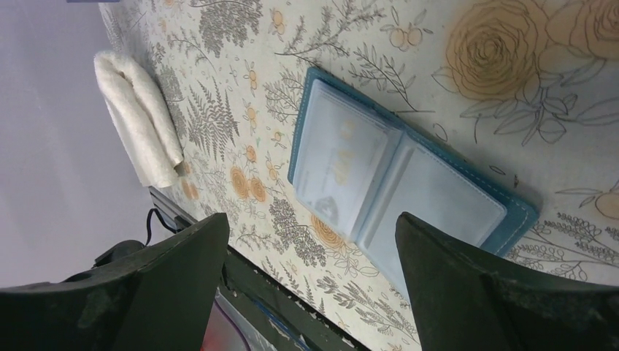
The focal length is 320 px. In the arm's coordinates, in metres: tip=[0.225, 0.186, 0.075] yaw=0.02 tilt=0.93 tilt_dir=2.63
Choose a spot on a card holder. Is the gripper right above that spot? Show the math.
Card holder: at (394, 175)
Spot straight below the gripper: (390, 179)
Error right in the picture ≈ 0.002 m
Error up in the picture ≈ 0.003 m
Picture right, in the arm's axes = (cos(yaw), sin(yaw)) = (cos(0.02), sin(0.02)) = (1.000, 0.020)
Picture up, in the arm's axes = (-sin(yaw), cos(yaw)) = (-0.020, 1.000)
Move = error right * picture right + error up * picture up = 0.002 * (1.000, 0.020) + 0.003 * (-0.020, 1.000) = (0.002, 0.003) m
Target = tip + move = (0.225, 0.186) + (0.002, 0.003) = (0.227, 0.189) m
Distance to move = sqrt(0.002^2 + 0.003^2) = 0.004 m
Lined up (within 0.02 m)? 0.004 < 0.02, so yes
